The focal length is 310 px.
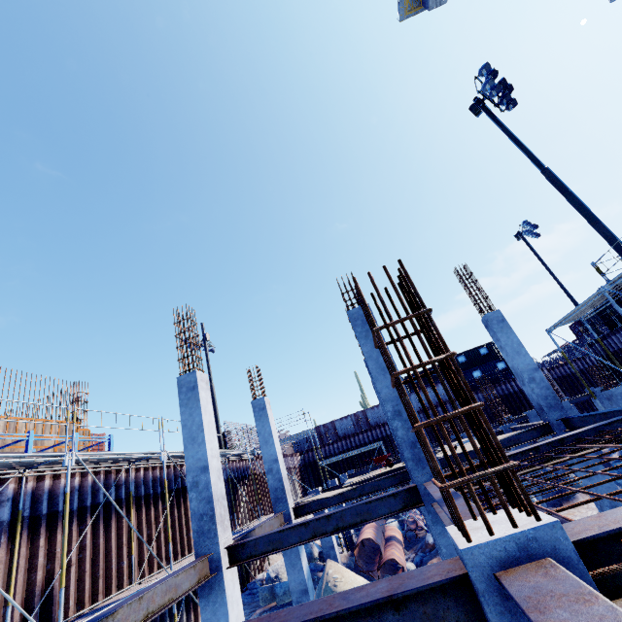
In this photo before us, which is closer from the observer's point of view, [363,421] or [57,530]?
[57,530]

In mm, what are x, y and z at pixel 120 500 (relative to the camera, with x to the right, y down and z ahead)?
(-7107, 7071, 11633)

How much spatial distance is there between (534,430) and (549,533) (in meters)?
11.0

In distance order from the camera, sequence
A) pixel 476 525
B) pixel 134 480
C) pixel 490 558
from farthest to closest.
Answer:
pixel 134 480, pixel 476 525, pixel 490 558

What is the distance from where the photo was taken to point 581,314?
12.7 m

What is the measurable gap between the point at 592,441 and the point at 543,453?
0.82 metres

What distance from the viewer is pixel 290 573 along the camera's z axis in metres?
10.4

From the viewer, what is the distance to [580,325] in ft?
145

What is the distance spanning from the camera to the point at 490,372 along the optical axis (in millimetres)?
35906

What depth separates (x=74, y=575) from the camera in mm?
9242

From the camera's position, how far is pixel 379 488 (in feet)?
35.9

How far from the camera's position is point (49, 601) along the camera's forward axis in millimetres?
8445

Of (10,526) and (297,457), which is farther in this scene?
(297,457)

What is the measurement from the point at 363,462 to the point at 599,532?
114 ft

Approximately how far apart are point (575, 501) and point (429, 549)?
330 inches

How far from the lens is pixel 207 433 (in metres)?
7.88

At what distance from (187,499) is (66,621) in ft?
21.5

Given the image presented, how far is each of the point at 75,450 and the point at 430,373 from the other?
15666 mm

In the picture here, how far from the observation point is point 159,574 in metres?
11.0

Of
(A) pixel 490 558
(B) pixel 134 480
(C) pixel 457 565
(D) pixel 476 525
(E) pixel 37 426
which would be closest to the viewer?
(A) pixel 490 558

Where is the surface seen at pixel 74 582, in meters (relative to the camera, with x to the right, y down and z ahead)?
(-7.02, 8.06, 9.23)

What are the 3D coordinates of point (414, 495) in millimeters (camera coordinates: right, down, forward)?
(2149, 3824, 6457)

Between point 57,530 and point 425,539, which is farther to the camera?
point 425,539
